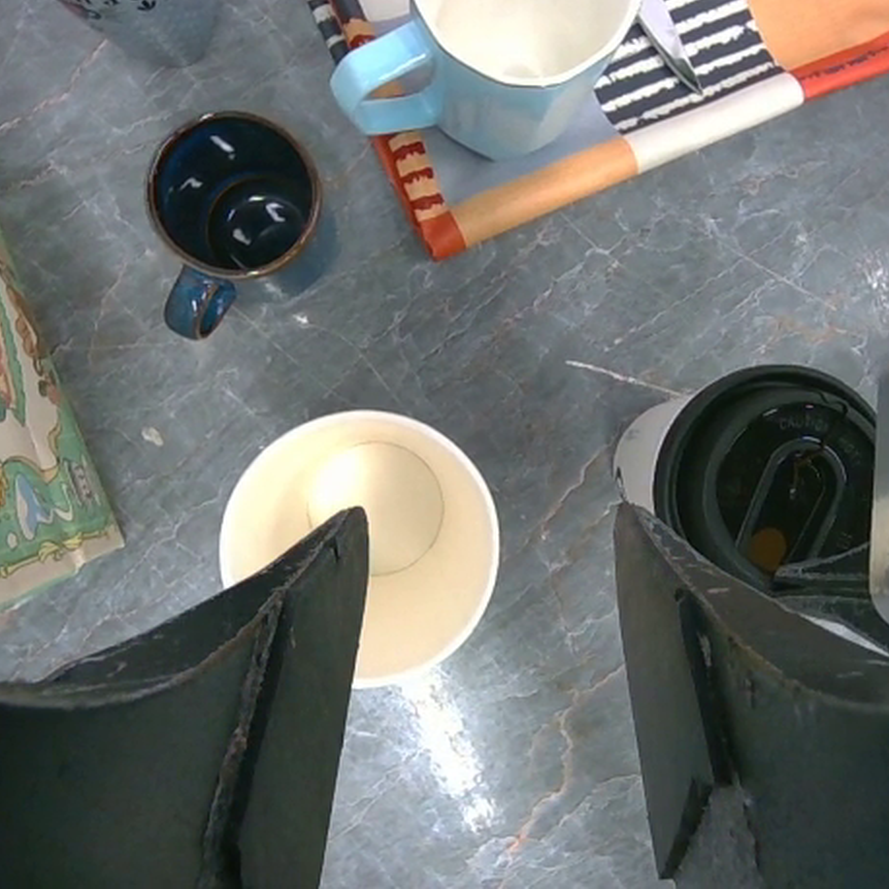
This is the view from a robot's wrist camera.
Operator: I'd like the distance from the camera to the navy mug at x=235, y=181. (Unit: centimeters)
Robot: 33.3 cm from the camera.
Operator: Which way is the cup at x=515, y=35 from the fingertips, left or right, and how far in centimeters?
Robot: Around 1.0 cm right.
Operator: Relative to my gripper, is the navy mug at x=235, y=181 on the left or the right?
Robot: For the navy mug at x=235, y=181, it's left.
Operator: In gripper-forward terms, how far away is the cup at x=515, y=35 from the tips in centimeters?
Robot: Something like 28.6 cm.
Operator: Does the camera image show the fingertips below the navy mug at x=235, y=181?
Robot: Yes.
